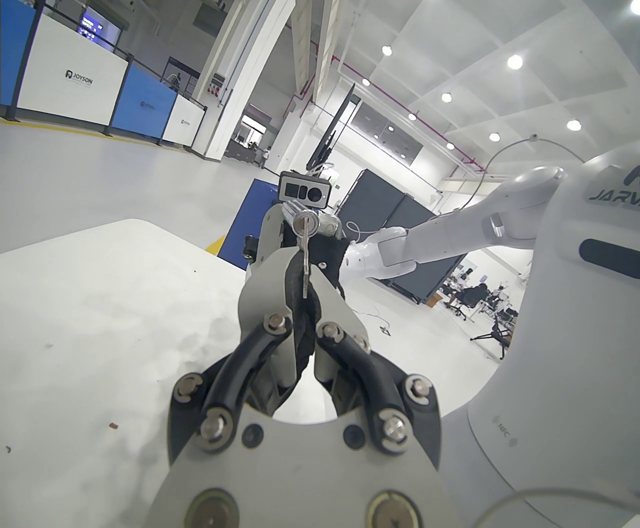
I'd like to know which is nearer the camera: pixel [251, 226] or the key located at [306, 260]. The key located at [306, 260]
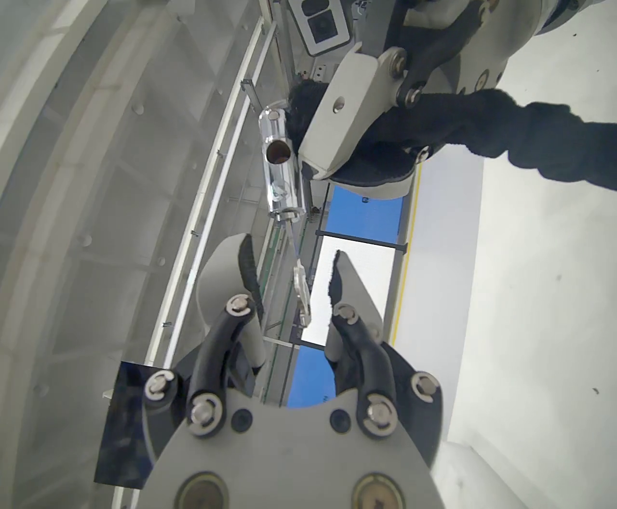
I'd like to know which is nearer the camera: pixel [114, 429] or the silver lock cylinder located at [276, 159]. The silver lock cylinder located at [276, 159]
